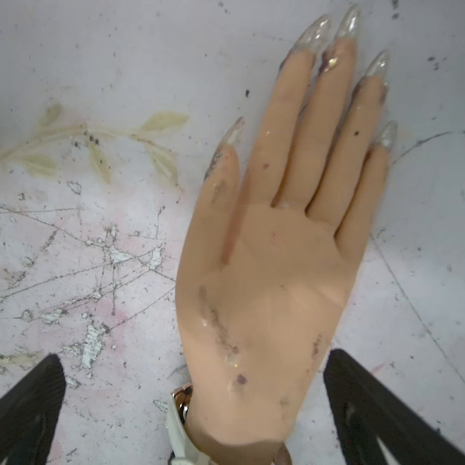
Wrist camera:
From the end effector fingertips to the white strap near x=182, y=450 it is 2.8 inches.
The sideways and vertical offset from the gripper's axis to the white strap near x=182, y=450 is 0.2 inches to the left and 2.8 inches down.
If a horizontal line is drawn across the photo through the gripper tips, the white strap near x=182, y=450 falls below it.
